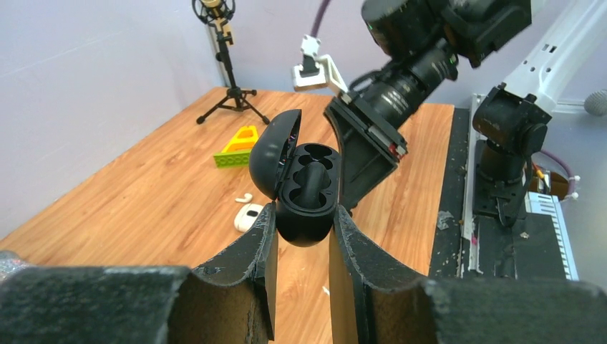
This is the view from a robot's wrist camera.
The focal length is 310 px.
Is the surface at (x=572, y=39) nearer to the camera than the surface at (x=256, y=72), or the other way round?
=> The surface at (x=572, y=39).
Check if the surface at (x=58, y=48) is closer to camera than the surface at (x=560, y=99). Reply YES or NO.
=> YES.
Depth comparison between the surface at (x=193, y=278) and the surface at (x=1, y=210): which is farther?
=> The surface at (x=1, y=210).
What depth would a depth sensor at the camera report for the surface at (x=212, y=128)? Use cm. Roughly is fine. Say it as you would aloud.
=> Seventy-eight centimetres.
